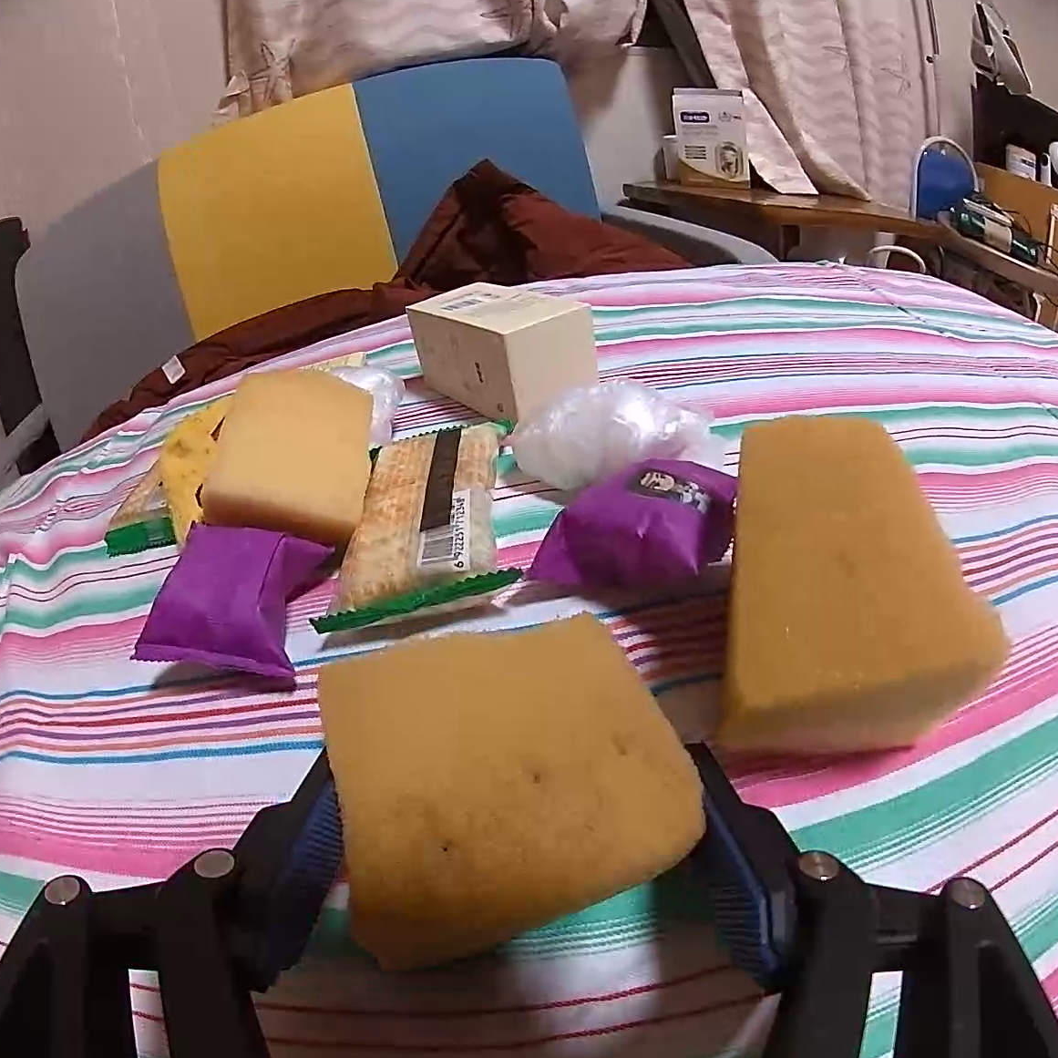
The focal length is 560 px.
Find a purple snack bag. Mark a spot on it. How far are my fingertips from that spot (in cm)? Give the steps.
Where the fingertips would meet: at (517, 757), depth ~ 12.9 cm
Purple snack bag: at (650, 527), depth ~ 14.2 cm
Forward = object depth - fingertip depth = 14.2 - 12.9 = 1.3 cm
Right of the fingertips ~ 3.5 cm
Down from the fingertips ~ -5.6 cm
Total distance = sqrt(forward**2 + right**2 + down**2) = sqrt(1.3**2 + 3.5**2 + (-5.6)**2) = 6.7 cm
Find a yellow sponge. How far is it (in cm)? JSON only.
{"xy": [862, 633], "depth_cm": 8.8}
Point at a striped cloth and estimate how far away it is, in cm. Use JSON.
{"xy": [609, 1028], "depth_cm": 8.3}
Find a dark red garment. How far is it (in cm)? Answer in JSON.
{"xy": [492, 231], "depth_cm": 67.1}
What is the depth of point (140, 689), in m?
0.165
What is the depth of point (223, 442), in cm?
17.4
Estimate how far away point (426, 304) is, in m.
0.268
